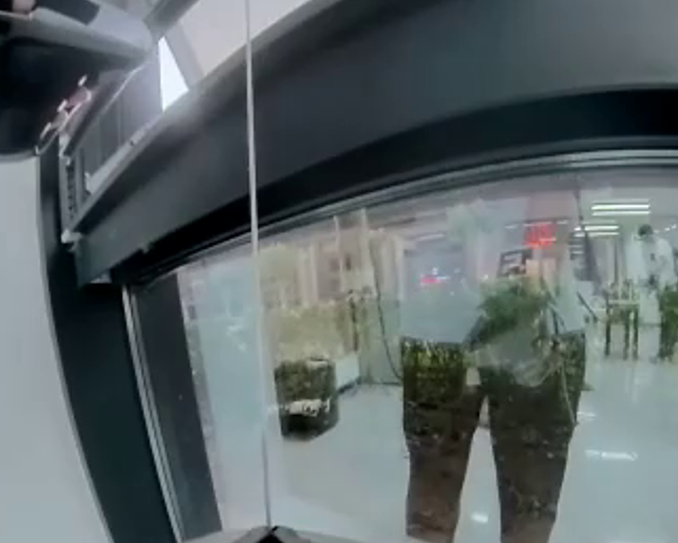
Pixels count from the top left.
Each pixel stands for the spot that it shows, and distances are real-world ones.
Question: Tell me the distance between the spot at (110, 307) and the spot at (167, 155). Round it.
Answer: 32 cm

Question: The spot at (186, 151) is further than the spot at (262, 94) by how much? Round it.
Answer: 4 cm

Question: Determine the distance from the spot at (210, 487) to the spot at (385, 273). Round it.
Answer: 49 cm

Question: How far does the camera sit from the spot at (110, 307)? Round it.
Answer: 44 cm

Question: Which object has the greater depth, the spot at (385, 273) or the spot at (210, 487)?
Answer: the spot at (210, 487)

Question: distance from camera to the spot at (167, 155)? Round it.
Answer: 26 cm

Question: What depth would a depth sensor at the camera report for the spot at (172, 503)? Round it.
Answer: 43 cm

